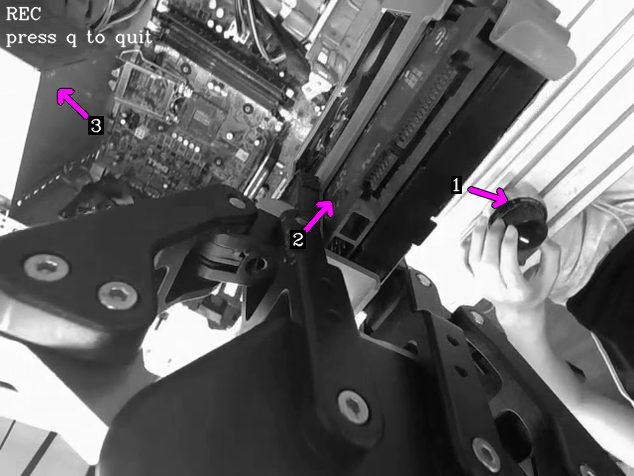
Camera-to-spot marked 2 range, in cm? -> 13.8 cm
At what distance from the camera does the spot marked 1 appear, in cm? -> 47.0 cm
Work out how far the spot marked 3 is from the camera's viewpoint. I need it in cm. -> 32.5 cm
